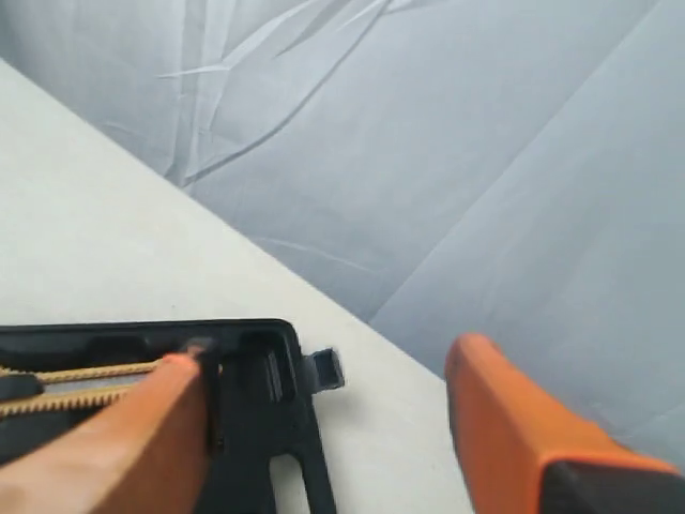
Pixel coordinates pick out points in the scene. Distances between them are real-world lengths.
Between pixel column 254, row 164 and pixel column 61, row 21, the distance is 240 millimeters.
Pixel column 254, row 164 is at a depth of 516 millimeters.
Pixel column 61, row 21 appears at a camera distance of 529 millimeters.
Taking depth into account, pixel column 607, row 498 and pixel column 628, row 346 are 429 millimeters apart.
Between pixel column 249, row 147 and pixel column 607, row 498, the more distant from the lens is pixel column 249, row 147.
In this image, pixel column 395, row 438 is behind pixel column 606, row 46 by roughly 49 millimeters.
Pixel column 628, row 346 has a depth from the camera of 436 millimeters.
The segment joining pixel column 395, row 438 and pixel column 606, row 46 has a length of 293 millimeters.
